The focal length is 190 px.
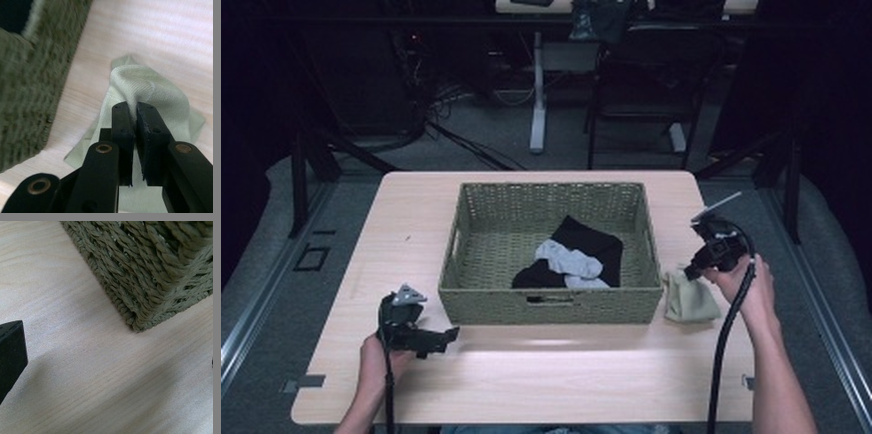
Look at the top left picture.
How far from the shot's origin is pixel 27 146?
0.153 meters

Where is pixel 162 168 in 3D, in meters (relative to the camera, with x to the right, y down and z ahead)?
(0.024, 0.026, 0.080)

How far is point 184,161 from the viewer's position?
6.5 centimetres

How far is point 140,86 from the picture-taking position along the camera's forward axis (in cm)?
13.2

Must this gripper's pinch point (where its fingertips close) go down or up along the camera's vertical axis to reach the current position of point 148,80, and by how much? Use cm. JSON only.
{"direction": "up", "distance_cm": 2.6}

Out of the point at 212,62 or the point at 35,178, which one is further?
the point at 212,62

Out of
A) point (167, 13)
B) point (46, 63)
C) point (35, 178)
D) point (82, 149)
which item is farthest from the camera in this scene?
point (82, 149)

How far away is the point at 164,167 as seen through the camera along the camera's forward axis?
7.8cm

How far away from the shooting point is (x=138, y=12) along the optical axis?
6.42 inches

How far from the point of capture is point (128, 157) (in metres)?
0.081

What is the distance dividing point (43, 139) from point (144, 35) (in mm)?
127

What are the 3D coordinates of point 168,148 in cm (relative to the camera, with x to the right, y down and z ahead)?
(2.4, 1.6, 7.4)

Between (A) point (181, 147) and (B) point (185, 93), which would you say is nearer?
(A) point (181, 147)

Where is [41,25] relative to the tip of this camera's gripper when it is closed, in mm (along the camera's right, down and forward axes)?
(-52, -55, 4)

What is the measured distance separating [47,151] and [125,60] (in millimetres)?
114

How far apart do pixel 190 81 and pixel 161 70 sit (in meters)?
0.026

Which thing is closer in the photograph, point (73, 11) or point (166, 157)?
point (166, 157)

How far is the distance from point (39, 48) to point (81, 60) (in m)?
0.059

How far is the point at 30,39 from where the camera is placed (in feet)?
0.365

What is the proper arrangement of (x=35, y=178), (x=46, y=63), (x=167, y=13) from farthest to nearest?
(x=167, y=13) > (x=46, y=63) > (x=35, y=178)

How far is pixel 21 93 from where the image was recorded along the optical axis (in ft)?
0.401

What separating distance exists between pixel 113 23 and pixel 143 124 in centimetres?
11.4

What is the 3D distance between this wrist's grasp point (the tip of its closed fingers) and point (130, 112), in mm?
17

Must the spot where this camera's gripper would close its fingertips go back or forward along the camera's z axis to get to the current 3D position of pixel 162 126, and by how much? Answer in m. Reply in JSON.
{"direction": "back", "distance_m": 0.029}

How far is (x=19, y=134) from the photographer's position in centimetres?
13.7

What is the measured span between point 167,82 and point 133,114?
5.0 centimetres

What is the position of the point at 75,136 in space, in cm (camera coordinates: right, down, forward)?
(-2.9, 2.8, 18.3)
